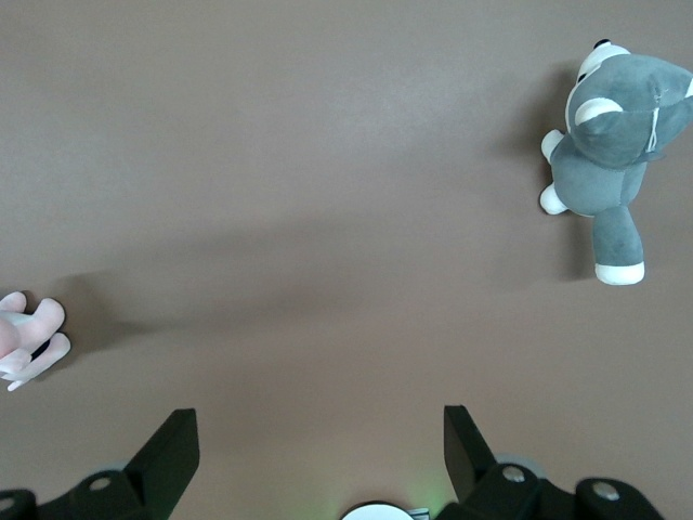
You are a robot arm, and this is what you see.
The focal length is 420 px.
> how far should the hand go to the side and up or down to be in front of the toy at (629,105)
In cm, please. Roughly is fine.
right 29; up 18
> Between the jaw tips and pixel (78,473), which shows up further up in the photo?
the jaw tips
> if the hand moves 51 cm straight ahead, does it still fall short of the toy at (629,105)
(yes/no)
no
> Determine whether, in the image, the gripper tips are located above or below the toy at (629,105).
below
